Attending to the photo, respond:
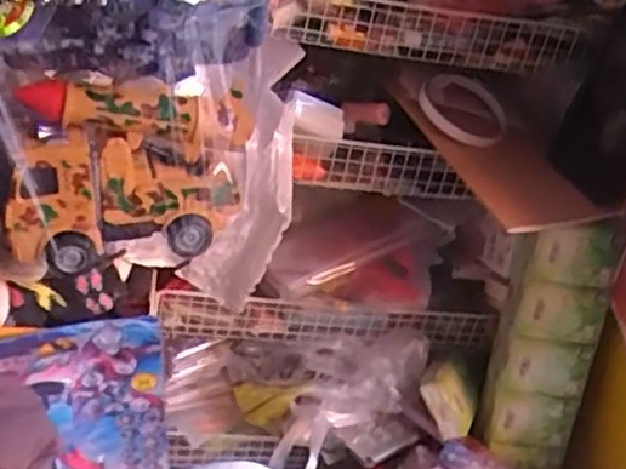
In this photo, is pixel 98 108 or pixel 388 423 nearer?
pixel 98 108

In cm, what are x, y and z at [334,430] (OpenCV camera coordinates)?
(1.9, 17.2, 70.0)

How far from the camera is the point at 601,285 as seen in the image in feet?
2.182

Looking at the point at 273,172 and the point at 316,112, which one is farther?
the point at 316,112

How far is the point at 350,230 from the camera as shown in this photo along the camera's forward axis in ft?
2.477

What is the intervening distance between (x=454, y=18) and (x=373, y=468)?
0.400m

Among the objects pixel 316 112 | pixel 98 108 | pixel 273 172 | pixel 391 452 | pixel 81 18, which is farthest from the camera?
pixel 391 452

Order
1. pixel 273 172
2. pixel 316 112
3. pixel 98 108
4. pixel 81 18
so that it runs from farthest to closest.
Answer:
pixel 316 112
pixel 273 172
pixel 98 108
pixel 81 18

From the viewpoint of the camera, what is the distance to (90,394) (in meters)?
0.589

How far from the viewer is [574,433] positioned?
2.304 feet

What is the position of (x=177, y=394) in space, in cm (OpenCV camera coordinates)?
(-12.4, 14.6, 73.4)

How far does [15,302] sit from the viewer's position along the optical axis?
0.554m

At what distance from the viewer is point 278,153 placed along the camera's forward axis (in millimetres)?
583

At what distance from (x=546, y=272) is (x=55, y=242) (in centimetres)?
39.6

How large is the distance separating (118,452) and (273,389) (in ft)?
0.475

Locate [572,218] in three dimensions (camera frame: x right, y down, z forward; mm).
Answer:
(206, -13, 628)

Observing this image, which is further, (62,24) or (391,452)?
(391,452)

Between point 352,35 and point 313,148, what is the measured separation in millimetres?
97

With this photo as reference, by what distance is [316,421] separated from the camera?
2.272 ft

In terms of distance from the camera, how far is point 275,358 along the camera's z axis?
743 mm

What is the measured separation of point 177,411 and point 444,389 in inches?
9.62

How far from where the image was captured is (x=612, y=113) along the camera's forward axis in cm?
90.3

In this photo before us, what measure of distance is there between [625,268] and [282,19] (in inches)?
13.57
